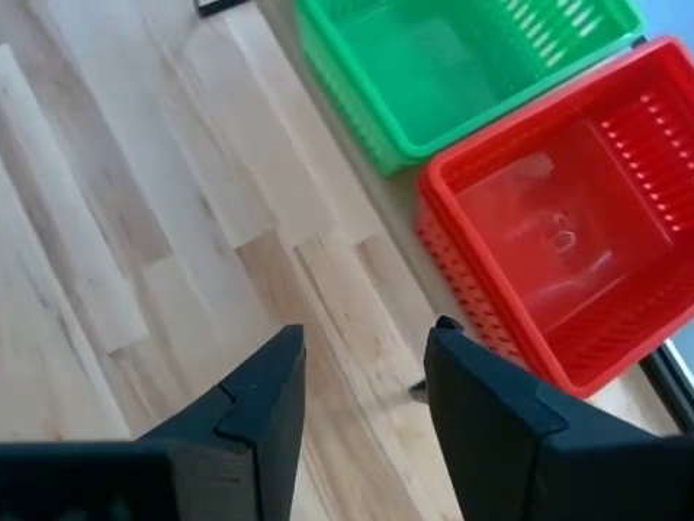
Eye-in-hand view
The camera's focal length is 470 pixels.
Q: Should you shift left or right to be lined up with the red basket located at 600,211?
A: My answer: right.
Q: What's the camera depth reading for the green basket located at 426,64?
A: About 28.9 centimetres.
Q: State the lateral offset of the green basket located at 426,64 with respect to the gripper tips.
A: Looks like 5.4 centimetres right.
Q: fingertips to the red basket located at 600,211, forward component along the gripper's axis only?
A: Roughly 16.6 centimetres ahead of the tips.
